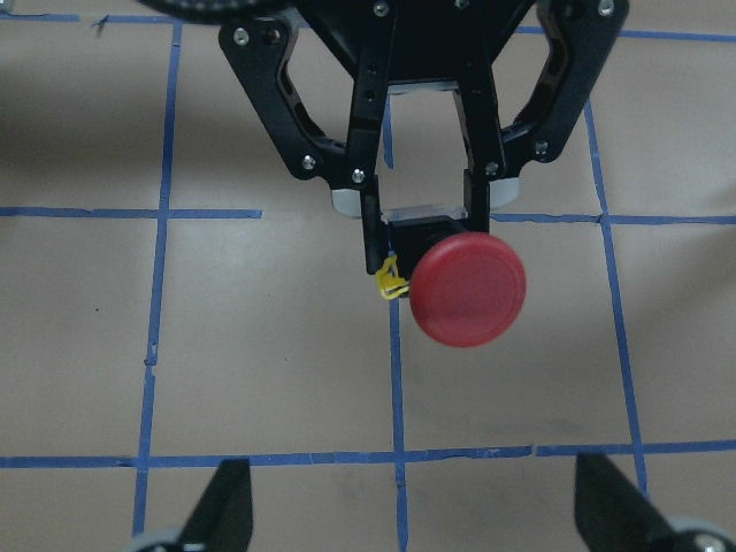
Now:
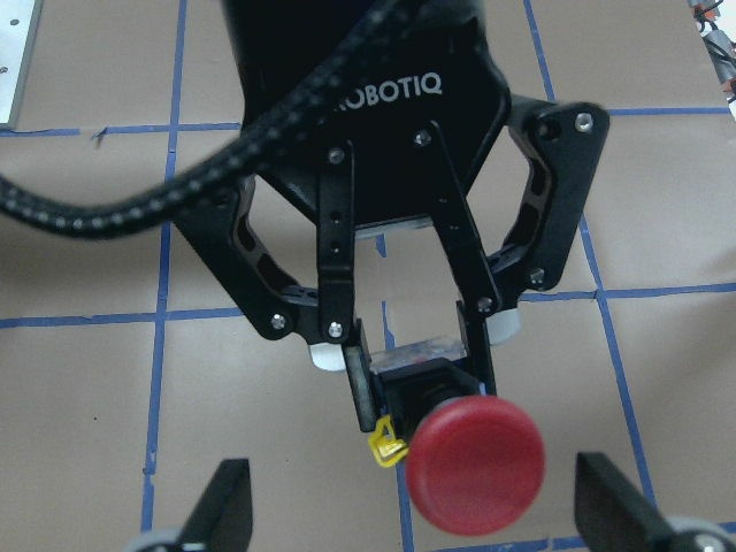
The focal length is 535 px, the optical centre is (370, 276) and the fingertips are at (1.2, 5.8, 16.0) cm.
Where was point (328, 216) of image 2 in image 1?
[366, 67]
